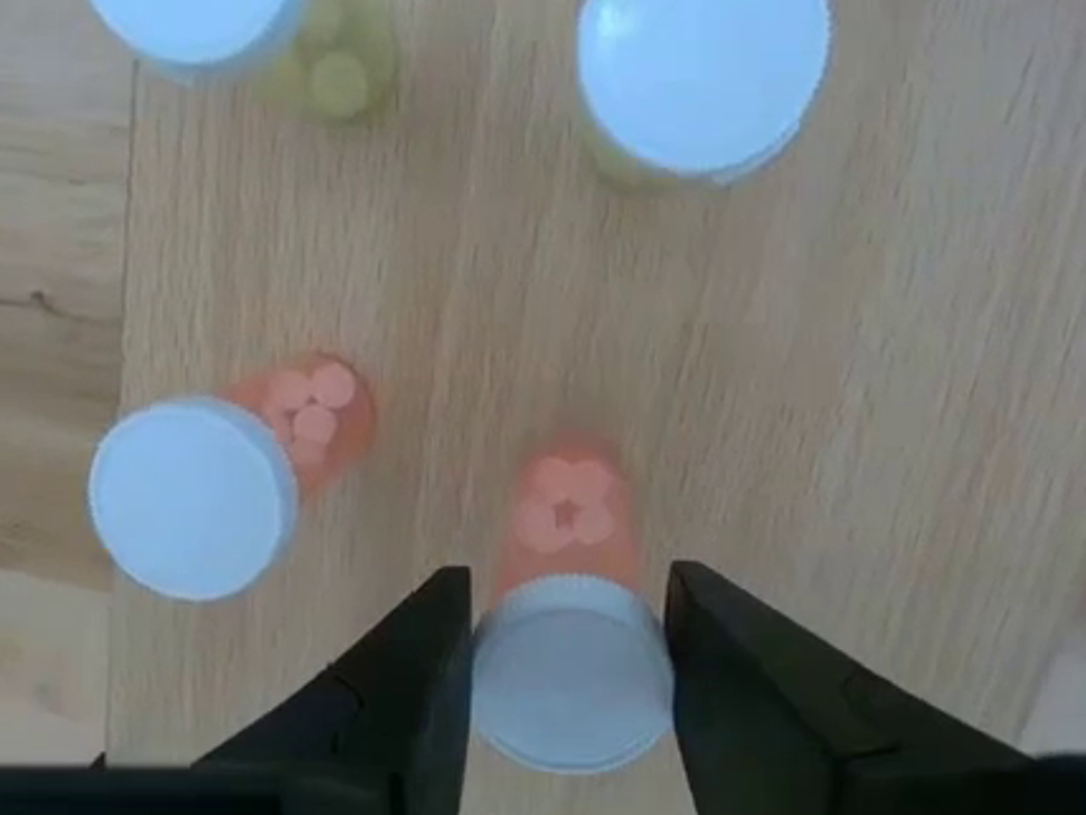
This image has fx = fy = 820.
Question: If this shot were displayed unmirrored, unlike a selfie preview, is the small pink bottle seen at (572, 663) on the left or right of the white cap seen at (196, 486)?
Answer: right

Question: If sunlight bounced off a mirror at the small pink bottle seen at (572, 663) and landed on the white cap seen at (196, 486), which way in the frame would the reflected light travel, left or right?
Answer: left

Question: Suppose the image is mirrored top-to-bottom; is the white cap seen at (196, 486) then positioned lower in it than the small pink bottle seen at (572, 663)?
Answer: yes

